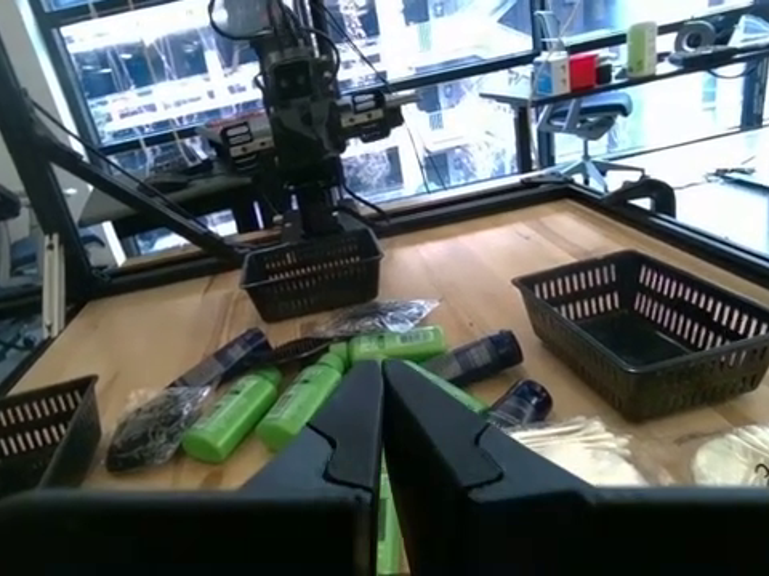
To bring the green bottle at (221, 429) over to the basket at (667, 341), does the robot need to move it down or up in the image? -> Up
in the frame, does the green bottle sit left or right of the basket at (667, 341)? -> Left
